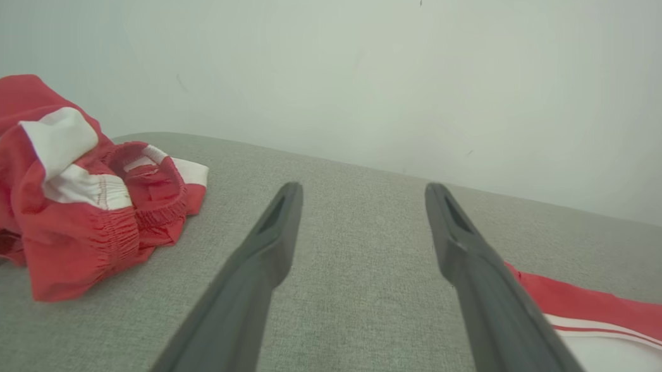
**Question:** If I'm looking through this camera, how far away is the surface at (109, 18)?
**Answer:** 21.2 inches

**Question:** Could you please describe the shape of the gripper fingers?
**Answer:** They are long and narrow with rounded tips.

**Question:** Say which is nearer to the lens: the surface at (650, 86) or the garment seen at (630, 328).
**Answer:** The garment seen at (630, 328)

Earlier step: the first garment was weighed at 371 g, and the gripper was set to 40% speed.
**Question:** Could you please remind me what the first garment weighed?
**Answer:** 371 g

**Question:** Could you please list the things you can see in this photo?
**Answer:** There are two red and white pieces of fabric, a grey surface, a pale wall and two dark gripper fingers.

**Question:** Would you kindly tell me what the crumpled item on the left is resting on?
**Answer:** The crumpled red and white item is resting on the grey surface.

